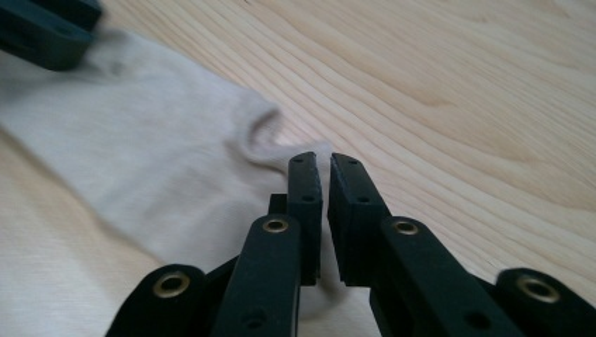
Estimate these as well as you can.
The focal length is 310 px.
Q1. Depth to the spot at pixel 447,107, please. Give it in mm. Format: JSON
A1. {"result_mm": 166}

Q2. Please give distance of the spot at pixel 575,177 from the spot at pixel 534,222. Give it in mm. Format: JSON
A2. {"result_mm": 42}

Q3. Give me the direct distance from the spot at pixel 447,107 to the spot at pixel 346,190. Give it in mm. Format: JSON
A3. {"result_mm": 116}

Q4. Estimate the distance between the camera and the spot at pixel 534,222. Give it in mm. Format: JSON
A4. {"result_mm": 136}

